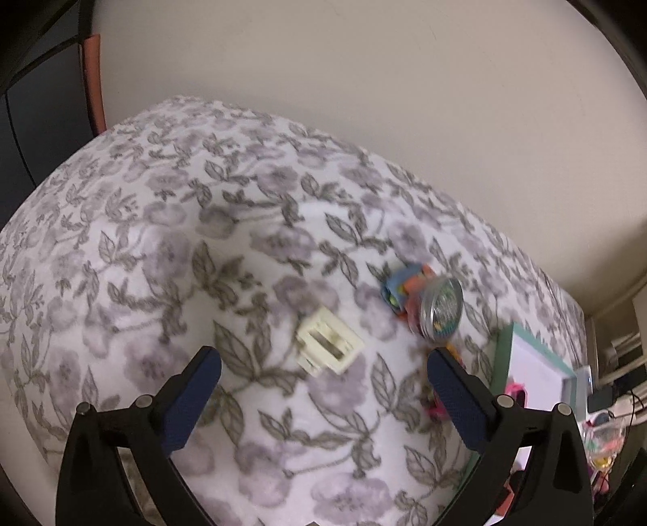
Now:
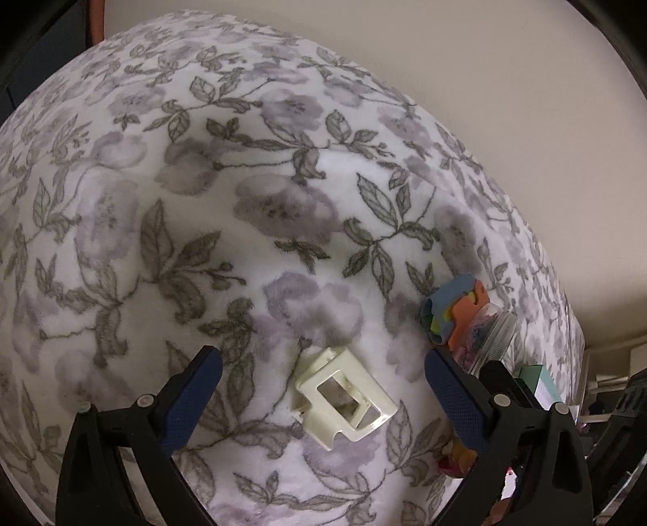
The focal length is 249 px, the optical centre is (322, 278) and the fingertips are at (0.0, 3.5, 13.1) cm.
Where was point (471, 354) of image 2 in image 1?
[422, 313]
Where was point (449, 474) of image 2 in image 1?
[443, 419]
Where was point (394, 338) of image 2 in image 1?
[364, 311]
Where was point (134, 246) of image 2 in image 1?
[188, 269]
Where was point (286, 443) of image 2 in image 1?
[294, 383]
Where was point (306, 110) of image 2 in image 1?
[286, 177]
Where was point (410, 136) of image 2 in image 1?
[364, 179]
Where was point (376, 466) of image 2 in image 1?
[369, 407]
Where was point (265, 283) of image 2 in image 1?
[273, 283]
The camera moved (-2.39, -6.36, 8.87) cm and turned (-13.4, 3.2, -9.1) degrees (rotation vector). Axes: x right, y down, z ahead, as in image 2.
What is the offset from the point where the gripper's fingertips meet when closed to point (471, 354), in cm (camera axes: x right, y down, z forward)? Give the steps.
In image 1: (422, 313)
Lens distortion: too large to triangulate
Depth by eye ≈ 14.2 cm
Right of the camera ≈ 10.1 cm
Down from the camera ≈ 5.2 cm
Offset = (right, down, depth) − fingertips = (10.1, 5.2, 14.2) − (0.0, 3.5, 13.1) = (10.1, 1.7, 1.1) cm
Between the fingers? no
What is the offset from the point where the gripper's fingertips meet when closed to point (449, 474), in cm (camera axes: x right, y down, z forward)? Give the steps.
In image 1: (443, 419)
Lens distortion: too large to triangulate
Depth by eye ≈ 13.7 cm
Right of the camera ≈ 10.5 cm
Down from the camera ≈ 16.3 cm
Offset = (right, down, depth) − fingertips = (10.5, 16.3, 13.7) − (0.0, 3.5, 13.1) = (10.5, 12.8, 0.6) cm
Between the fingers? no
